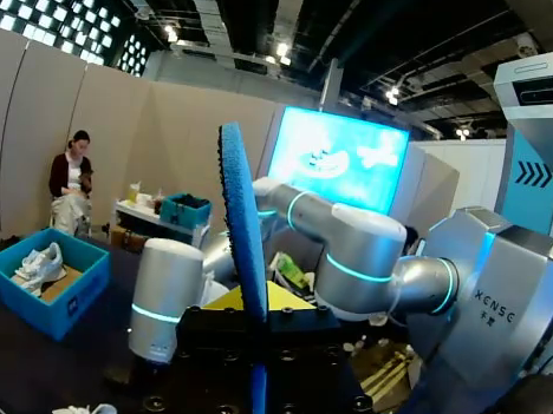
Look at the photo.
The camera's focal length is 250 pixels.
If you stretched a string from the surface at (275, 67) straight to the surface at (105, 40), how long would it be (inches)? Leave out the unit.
179.5
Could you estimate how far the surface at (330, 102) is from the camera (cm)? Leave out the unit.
535.2
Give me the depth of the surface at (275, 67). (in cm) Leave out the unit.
595.3
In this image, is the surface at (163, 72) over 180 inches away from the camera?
yep
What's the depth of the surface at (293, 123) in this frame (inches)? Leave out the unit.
77.9
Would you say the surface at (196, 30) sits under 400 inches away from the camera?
yep
